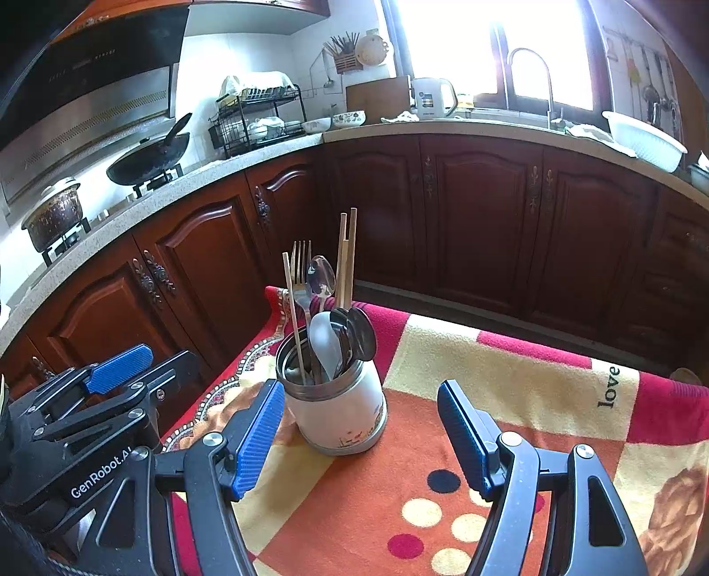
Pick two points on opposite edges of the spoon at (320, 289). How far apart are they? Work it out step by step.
Actual size ~ 5.3 cm
Opposite edges: (320, 255), (320, 311)
Apparent size = 311 - 255 = 56 px
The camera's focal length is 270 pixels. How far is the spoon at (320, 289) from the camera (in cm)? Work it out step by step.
Depth = focal length * actual size / apparent size = 270 * 5.3 / 56 = 25.6 cm
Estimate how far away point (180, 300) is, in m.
0.664
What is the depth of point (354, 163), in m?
0.944
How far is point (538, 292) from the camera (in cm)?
85.9
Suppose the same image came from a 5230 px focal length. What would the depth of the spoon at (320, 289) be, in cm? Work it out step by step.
Depth = focal length * actual size / apparent size = 5230 * 5.3 / 56 = 495.0 cm
